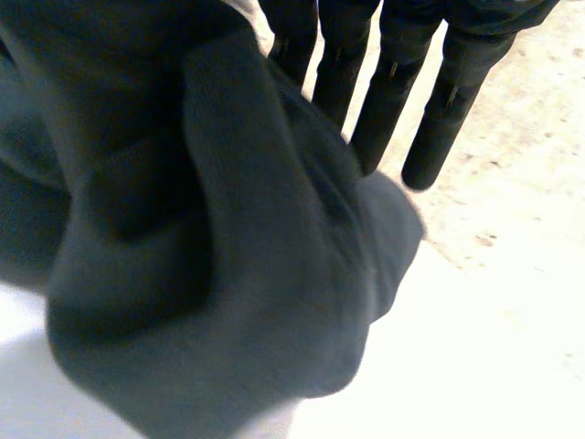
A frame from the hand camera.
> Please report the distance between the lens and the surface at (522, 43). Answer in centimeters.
50.8 cm.
